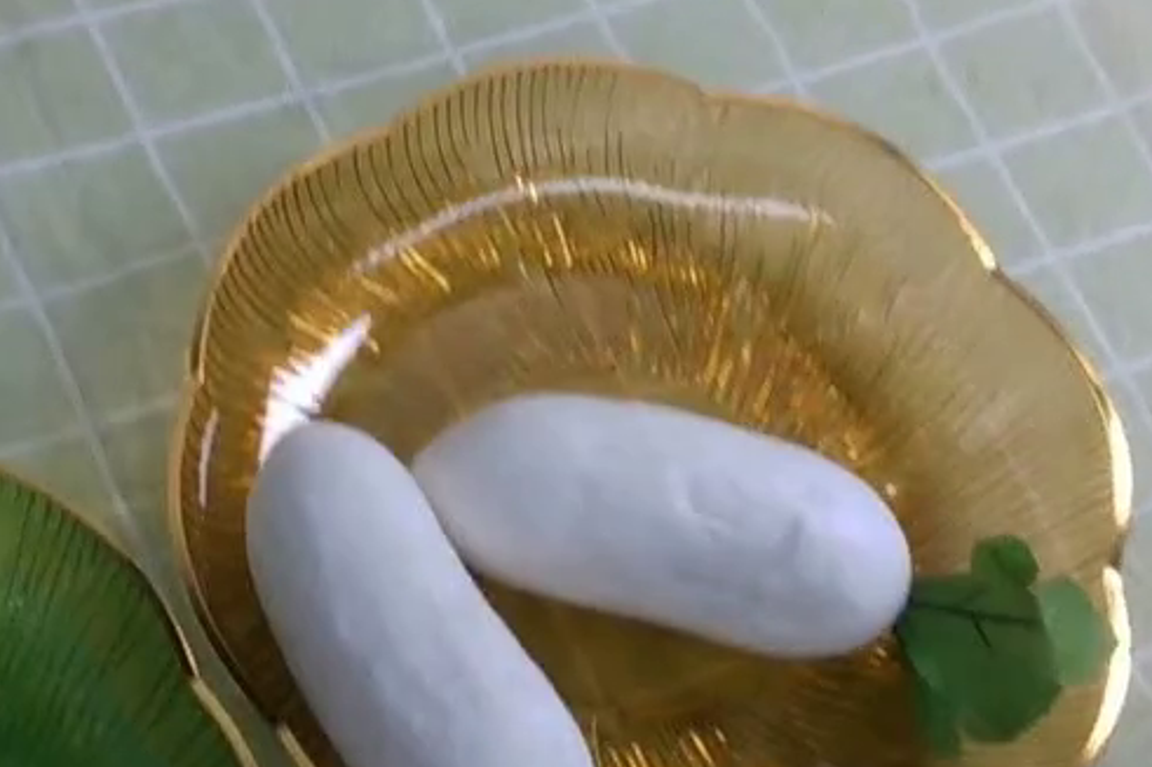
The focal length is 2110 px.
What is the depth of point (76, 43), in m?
0.587
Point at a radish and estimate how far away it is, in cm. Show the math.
Location: (620, 505)
Edge pixels: (423, 450), (910, 583)
Apparent size = √((910 - 423)² + (583 - 450)²) = 505 px
Physical size ≈ 12.5 cm
Depth = focal length · physical size / apparent size = 2110 · 12.5 / 505 = 52.2 cm
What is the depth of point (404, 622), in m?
0.480
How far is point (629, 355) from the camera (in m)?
0.582
